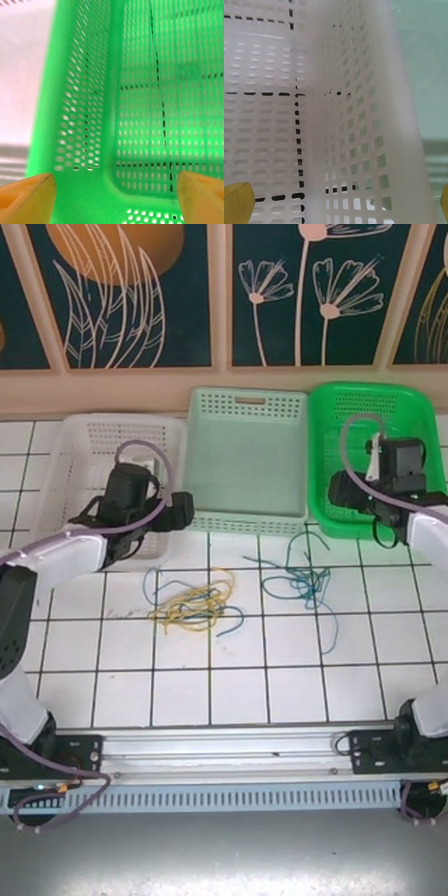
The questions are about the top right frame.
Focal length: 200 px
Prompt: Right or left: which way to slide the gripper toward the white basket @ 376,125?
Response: Right.

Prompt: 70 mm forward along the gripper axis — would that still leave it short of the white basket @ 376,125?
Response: Nope.

